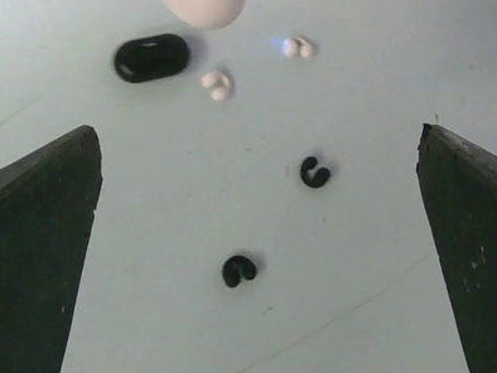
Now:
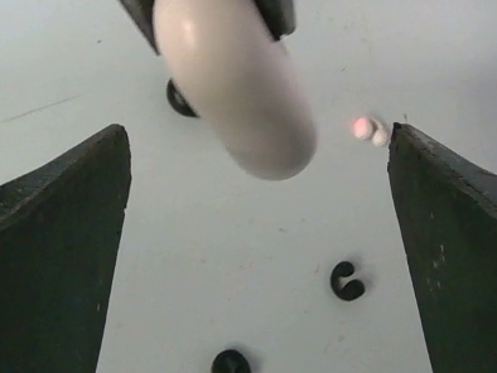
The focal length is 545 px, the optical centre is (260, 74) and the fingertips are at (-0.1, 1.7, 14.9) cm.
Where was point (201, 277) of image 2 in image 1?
[190, 208]
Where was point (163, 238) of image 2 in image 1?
[148, 187]
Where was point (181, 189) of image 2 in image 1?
[151, 144]
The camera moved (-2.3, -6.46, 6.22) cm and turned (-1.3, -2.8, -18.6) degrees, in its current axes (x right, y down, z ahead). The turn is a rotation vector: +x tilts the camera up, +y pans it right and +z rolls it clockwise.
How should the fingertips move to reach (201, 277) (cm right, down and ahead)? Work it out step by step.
Same point in image 1: (190, 208)
Lens distortion: small
With the camera's turn undone = (190, 208) rotated by (1.3, 2.8, 18.6) degrees = (180, 170)
Parallax in y = 170 - 277 = -107 px
Pixels from centre = 170 - 74 = 96 px
Depth = (focal length * move down - pixels from centre * move ahead) / parallax = (545 * (-6.46) - 96 * 6.22) / (-107) = (-3520.7 - 597.12) / (-107) = -4117.82 / (-107) = 38.5 cm
Right of the camera ~ -4.2 cm
Down from the camera ~ 14.5 cm
From the fingertips = (right, down, depth) - fingertips = (-4.2, 14.5, 38.5) - (-0.1, 1.7, 14.9) = (-4.1, 12.8, 23.6) cm
Between the fingers? no
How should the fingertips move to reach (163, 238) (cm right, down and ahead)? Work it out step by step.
Same point in image 1: (148, 187)
Lens distortion: small
With the camera's turn undone = (148, 187) rotated by (1.3, 2.8, 18.6) degrees = (148, 137)
Parallax in y = 137 - 238 = -101 px
Pixels from centre = 137 - 74 = 63 px
Depth = (focal length * move down - pixels from centre * move ahead) / parallax = (545 * (-6.46) - 63 * 6.22) / (-101) = (-3520.7 - 391.86) / (-101) = -3912.56 / (-101) = 38.7 cm
Right of the camera ~ -6.9 cm
Down from the camera ~ 11.8 cm
From the fingertips = (right, down, depth) - fingertips = (-6.9, 11.8, 38.7) - (-0.1, 1.7, 14.9) = (-6.8, 10.1, 23.8) cm
Between the fingers? no
